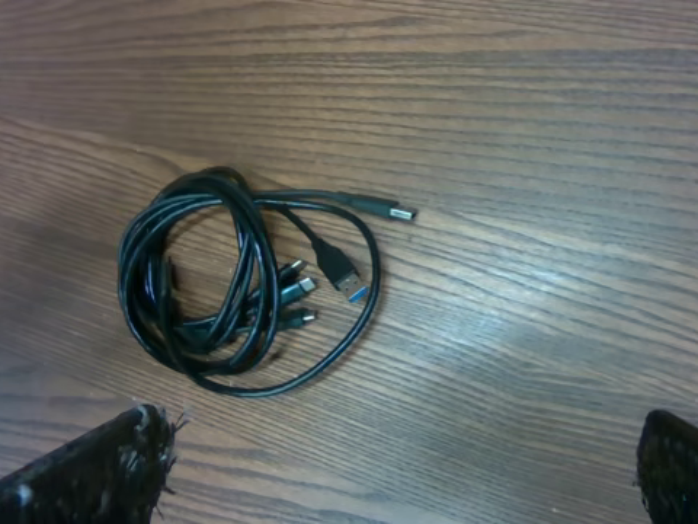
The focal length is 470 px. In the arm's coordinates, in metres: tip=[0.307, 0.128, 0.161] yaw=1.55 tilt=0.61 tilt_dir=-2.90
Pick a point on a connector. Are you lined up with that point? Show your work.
Connector: pixel (336, 267)
Going straight down, the gripper lands at: (467, 371)
Gap right in the image ≈ -0.076 m
Gap up in the image ≈ 0.058 m
Image right, in the arm's axes = (cos(yaw), sin(yaw)) = (cos(1.55), sin(1.55)) = (0.021, 1.000)
Image up, in the arm's axes = (-sin(yaw), cos(yaw)) = (-1.000, 0.021)
Move = gap right × image right + gap up × image up = -0.076 × (0.021, 1.000) + 0.058 × (-1.000, 0.021) = (-0.060, -0.075) m
Goal = tip + move = (0.307, 0.128) + (-0.060, -0.075) = (0.247, 0.053) m
Distance to move = √((-0.060)² + (-0.075)²) = 0.096 m
Lined up (within 0.02 m)? 0.096 ≥ 0.02, so no
